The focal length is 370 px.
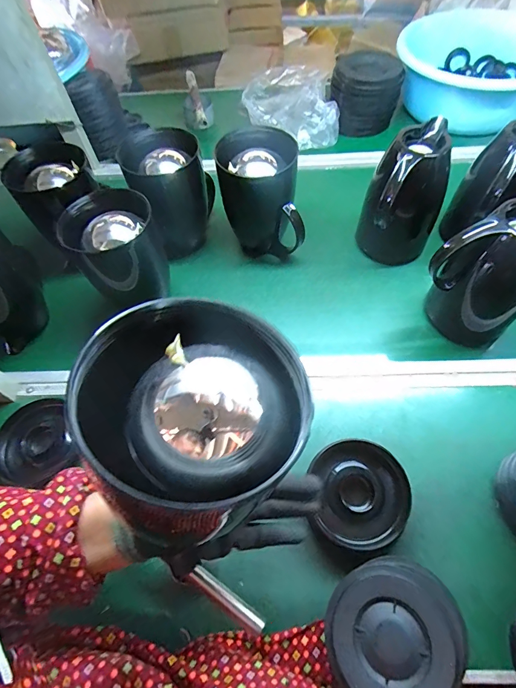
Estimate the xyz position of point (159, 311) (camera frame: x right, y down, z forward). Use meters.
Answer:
(-0.062, -0.021, 0.229)

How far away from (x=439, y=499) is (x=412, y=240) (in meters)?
0.421

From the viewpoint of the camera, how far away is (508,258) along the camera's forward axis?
0.480 metres

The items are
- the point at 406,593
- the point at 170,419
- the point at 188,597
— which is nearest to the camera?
the point at 170,419

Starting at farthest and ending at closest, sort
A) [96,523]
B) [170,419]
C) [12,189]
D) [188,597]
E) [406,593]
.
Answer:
[12,189]
[188,597]
[406,593]
[96,523]
[170,419]

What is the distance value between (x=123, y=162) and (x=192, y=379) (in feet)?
1.625

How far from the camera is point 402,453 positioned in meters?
0.504

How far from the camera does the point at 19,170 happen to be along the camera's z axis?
57.6 cm

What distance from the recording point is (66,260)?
2.253ft

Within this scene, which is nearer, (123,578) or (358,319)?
(123,578)

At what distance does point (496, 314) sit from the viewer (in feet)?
1.772

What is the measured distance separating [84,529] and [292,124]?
92.2 cm

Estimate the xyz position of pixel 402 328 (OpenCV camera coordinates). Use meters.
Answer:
(0.243, -0.026, 0.619)

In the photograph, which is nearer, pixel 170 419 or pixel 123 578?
pixel 170 419

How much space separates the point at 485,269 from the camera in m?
0.502

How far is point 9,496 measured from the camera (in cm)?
34.9

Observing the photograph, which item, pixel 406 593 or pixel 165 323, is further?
pixel 406 593

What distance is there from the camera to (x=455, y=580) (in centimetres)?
42.9

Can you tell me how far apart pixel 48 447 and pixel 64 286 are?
355 mm

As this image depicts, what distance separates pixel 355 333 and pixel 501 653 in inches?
16.65

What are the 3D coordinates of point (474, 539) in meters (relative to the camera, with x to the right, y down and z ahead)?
(0.261, 0.236, 0.444)

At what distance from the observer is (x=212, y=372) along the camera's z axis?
0.748 feet

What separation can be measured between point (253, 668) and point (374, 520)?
19.9cm
